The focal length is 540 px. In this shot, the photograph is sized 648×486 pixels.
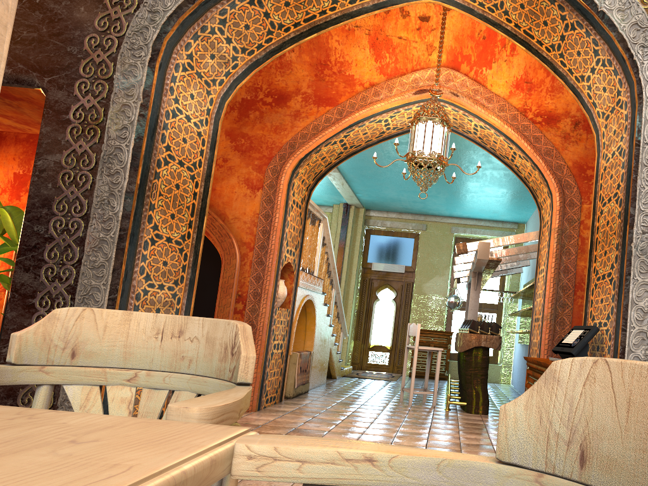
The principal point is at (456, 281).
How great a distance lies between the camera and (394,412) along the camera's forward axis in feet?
25.5

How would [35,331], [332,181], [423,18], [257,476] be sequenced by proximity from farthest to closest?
1. [332,181]
2. [423,18]
3. [35,331]
4. [257,476]

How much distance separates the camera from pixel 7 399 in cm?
374

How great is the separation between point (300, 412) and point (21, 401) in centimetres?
364

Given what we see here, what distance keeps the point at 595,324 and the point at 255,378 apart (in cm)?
446

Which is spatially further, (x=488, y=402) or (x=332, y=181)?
(x=332, y=181)

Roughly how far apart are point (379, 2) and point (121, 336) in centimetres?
453

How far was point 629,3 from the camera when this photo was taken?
3.95 metres

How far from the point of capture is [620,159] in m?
4.28

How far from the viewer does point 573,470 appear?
0.71 m

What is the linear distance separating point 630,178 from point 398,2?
2938mm

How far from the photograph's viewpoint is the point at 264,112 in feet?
23.8

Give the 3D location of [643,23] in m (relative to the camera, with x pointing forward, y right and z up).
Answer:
(3.94, 1.35, 1.89)

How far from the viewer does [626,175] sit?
408 centimetres

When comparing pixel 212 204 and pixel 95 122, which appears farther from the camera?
pixel 212 204

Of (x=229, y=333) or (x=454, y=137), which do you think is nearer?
(x=229, y=333)

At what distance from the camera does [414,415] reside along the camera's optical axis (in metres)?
7.71

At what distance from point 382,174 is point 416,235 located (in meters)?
3.82

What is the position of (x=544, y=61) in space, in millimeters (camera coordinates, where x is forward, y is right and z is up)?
(5121, 824, 2095)

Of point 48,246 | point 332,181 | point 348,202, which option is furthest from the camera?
point 348,202

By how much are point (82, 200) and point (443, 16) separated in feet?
14.5

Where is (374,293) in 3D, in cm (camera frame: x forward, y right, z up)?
(1508, -222, -33)

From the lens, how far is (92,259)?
12.3 ft
